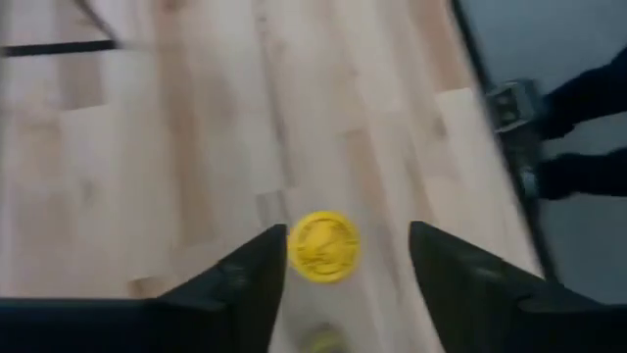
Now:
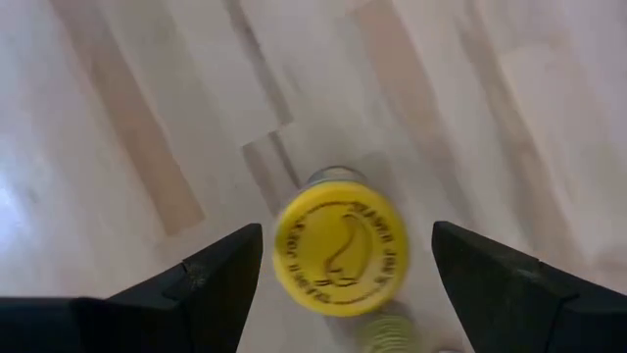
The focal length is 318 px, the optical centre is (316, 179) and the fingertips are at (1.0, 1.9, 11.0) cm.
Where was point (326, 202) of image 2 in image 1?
[324, 218]
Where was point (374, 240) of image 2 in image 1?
[344, 243]
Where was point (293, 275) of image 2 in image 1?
[299, 252]
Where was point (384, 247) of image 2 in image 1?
[349, 247]
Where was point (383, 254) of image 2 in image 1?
[348, 250]
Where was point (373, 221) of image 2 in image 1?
[345, 233]
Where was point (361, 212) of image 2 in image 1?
[340, 226]
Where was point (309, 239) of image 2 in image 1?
[311, 235]
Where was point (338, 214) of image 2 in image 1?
[328, 225]
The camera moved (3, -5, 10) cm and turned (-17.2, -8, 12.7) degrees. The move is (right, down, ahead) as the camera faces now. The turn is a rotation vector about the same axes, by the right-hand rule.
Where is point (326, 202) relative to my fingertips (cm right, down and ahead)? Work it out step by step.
In image 1: (324, 218)
Lens distortion: small
With the camera's turn undone = (324, 218) rotated by (17.2, 8, -12.7) degrees = (367, 114)
Disparity in y = 114 − 202 = -88 px
Pixels from centre = 114 − 179 = -65 px
Depth = (focal length × move down − pixels from centre × move ahead) / disparity = (318 × (-5) − (-65) × 10) / (-88) = (-1590 − (-650)) / (-88) = -940 / (-88) = 10.7 cm
Right of the camera = (x − centre x) × depth / focal length = (326 − 316) × 10.7 / 318 = 0.3 cm
Down from the camera = (y − centre y) × depth / focal length = (202 − 179) × 10.7 / 318 = 0.8 cm
Offset = (right, down, depth) − fingertips = (0.3, 0.8, 10.7) − (1.0, 1.9, 11.0) = (-0.7, -1.1, -0.3) cm
If I closed now, would that point be between the fingertips? maybe
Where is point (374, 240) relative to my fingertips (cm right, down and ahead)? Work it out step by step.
In image 1: (344, 243)
Lens distortion: small
With the camera's turn undone = (344, 243) rotated by (17.2, 8, -12.7) degrees = (392, 135)
Disparity in y = 135 − 240 = -105 px
Pixels from centre = 135 − 179 = -44 px
Depth = (focal length × move down − pixels from centre × move ahead) / disparity = (318 × (-5) − (-44) × 10) / (-105) = (-1590 − (-440)) / (-105) = -1150 / (-105) = 11.0 cm
Right of the camera = (x − centre x) × depth / focal length = (374 − 316) × 11.0 / 318 = 2.0 cm
Down from the camera = (y − centre y) × depth / focal length = (240 − 179) × 11.0 / 318 = 2.1 cm
Offset = (right, down, depth) − fingertips = (2.0, 2.1, 11.0) − (1.0, 1.9, 11.0) = (1.0, 0.2, 0.0) cm
If I closed now, would that point be between the fingertips? yes
